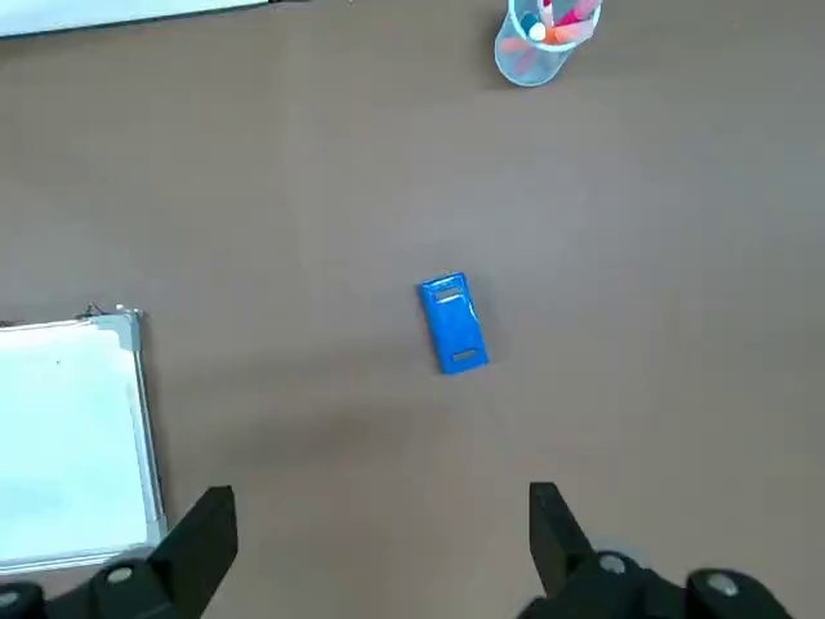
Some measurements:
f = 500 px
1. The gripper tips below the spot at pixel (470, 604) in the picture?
No.
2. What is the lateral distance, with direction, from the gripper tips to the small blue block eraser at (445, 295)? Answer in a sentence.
Measured left/right from the fingertips, the small blue block eraser at (445, 295) sits 4.2 cm to the right.
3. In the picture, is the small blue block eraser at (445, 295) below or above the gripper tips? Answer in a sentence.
In the picture, the small blue block eraser at (445, 295) is above the gripper tips.
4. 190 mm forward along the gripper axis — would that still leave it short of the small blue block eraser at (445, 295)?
yes
